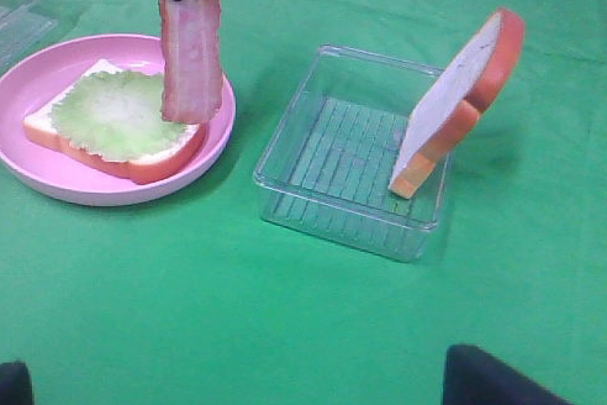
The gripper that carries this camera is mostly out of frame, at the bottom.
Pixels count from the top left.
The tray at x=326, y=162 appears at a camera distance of 523mm.
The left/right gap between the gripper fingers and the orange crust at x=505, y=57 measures 189mm right.
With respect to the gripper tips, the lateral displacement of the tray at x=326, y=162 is 91mm right.
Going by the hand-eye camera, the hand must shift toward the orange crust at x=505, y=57 up.
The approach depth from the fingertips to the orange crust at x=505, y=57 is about 322mm.
